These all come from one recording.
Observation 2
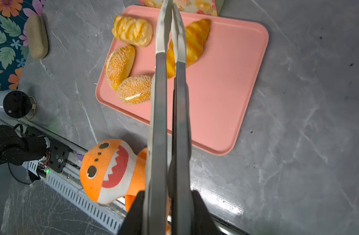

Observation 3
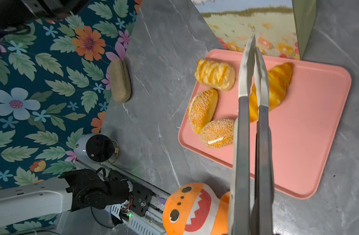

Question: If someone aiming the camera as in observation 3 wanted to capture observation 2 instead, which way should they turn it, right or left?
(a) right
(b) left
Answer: (a) right

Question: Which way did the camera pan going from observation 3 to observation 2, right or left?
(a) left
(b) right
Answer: (b) right

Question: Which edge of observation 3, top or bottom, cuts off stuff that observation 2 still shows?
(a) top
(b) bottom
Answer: (b) bottom

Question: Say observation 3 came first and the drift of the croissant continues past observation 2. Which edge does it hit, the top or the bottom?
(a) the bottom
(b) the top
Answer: (b) the top

